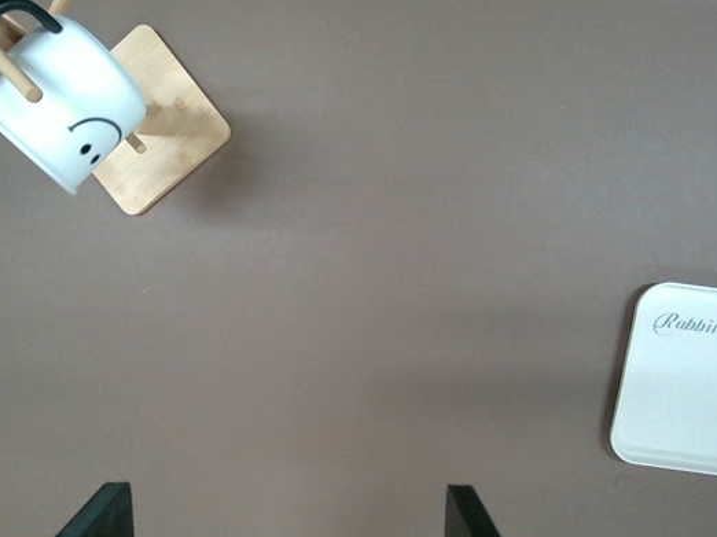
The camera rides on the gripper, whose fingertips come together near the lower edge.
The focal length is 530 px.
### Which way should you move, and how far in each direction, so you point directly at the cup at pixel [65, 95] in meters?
left by 0.155 m / up by 0.185 m

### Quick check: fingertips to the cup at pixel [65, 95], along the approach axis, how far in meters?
0.191 m

